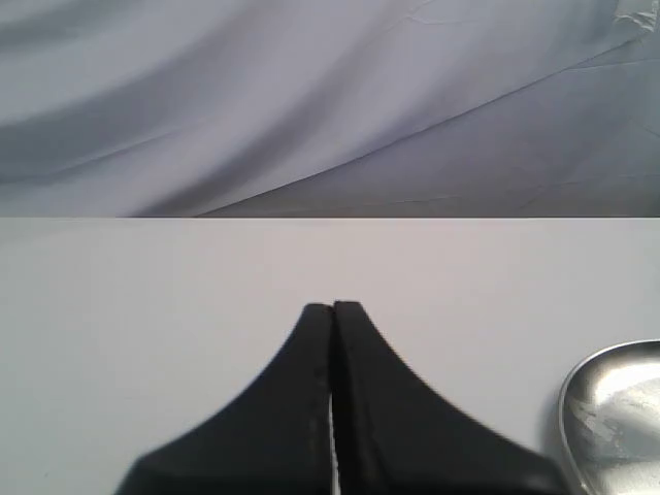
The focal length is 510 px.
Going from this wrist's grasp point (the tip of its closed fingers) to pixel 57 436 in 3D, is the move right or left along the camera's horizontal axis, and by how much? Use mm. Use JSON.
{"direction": "left", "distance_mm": 199}

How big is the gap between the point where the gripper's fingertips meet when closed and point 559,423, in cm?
30.1

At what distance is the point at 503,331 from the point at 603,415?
113 mm

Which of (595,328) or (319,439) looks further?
(595,328)

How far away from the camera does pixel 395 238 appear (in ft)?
2.137

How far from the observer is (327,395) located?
7.7 centimetres

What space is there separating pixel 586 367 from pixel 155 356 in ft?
1.181

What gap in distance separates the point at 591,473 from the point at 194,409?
27.8cm

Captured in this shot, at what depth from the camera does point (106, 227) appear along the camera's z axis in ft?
2.334

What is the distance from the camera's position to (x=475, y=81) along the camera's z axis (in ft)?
3.443

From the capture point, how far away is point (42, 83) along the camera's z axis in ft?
3.397

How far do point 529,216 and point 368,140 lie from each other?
1.369ft

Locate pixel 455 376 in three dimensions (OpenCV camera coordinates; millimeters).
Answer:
(104, 124, 416)

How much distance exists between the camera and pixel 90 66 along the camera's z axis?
3.344 ft

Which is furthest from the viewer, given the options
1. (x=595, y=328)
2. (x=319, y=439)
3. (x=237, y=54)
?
(x=237, y=54)

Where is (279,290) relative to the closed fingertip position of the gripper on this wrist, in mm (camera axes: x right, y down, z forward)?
(-54, 39, 427)

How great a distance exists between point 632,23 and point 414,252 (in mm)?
757

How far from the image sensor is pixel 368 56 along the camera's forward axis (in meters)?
1.021

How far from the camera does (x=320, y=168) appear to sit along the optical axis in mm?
1127

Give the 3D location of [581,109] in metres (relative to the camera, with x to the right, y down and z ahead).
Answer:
(0.532, -0.242, 1.079)

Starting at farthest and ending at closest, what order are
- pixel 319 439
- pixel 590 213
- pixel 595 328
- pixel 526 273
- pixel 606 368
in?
1. pixel 590 213
2. pixel 526 273
3. pixel 595 328
4. pixel 606 368
5. pixel 319 439

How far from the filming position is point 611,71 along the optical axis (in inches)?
41.21

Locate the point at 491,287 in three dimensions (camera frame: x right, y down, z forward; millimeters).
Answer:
(173, 66, 540)

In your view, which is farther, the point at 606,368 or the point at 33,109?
the point at 33,109

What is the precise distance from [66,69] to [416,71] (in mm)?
701

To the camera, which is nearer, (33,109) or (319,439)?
(319,439)

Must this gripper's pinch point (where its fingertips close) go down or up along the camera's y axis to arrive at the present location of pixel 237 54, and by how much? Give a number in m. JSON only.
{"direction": "up", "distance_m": 0.370}
